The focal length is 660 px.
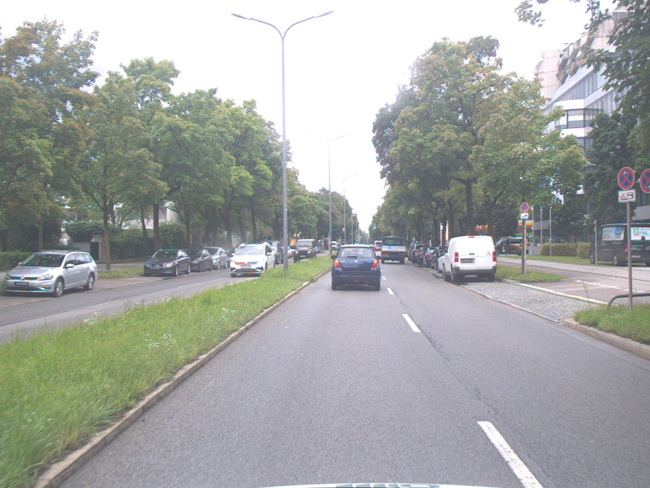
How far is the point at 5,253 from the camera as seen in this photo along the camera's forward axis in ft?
123

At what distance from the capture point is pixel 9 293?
2287 centimetres

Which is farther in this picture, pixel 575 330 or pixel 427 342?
pixel 575 330

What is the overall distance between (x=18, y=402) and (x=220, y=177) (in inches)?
1668

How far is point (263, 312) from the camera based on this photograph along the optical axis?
1360 centimetres

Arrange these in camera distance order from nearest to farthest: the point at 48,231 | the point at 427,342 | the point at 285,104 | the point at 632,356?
the point at 632,356 → the point at 427,342 → the point at 285,104 → the point at 48,231

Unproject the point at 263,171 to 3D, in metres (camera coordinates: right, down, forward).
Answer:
(-5.40, -6.11, 57.91)

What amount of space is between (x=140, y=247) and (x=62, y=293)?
121 ft

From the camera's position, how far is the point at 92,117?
105 feet

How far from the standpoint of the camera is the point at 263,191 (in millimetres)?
73316

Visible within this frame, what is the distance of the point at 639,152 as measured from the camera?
1201 cm

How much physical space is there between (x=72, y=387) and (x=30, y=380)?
0.31 meters

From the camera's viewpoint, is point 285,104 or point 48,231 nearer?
point 285,104

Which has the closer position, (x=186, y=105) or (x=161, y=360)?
(x=161, y=360)

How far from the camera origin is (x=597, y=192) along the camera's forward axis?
178 feet

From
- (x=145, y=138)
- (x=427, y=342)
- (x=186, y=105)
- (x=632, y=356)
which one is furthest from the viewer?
(x=186, y=105)

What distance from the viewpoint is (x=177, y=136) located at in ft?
134

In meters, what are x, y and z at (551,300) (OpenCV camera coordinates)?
(6.44, 1.53, 18.40)

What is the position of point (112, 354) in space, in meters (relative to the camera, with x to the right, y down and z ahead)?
(-2.03, 1.01, 6.37)

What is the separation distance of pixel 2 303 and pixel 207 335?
527 inches

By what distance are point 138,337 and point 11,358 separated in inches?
54.2

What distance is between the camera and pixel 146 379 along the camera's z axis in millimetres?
6359

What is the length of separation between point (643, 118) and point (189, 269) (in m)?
30.7
